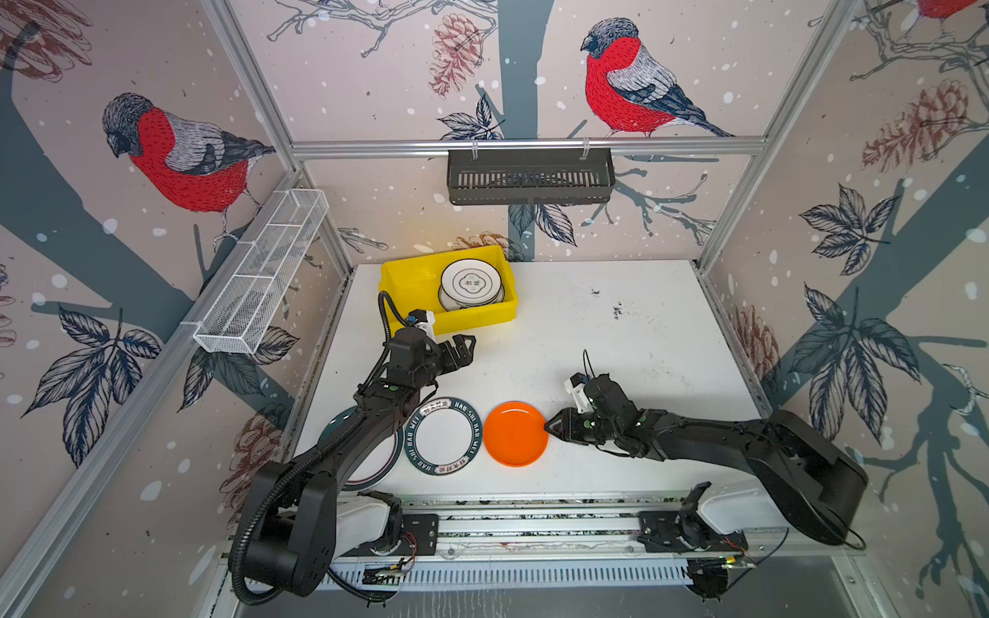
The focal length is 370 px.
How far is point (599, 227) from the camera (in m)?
1.197
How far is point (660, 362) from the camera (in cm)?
100.7
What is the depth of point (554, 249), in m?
1.257
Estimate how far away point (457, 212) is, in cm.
115.1
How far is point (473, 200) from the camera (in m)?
0.945
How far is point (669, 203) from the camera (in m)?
1.129
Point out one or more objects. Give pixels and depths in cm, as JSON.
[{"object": "orange plate", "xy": [512, 436], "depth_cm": 86.7}, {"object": "white plate black clover pattern", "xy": [468, 280], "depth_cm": 112.9}, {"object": "cream plate", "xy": [449, 303], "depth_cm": 110.7}, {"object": "black hanging basket", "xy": [529, 177], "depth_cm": 108.7}, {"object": "white plate green lettered rim", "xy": [445, 429], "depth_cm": 89.0}]
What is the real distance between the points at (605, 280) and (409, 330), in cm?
72.6
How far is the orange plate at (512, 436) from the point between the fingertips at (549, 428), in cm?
8.7
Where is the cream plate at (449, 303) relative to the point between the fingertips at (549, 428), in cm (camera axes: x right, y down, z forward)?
-26.5, -28.3, 24.6
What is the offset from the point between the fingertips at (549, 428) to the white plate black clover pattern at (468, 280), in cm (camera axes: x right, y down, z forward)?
-21.3, -35.1, 26.9
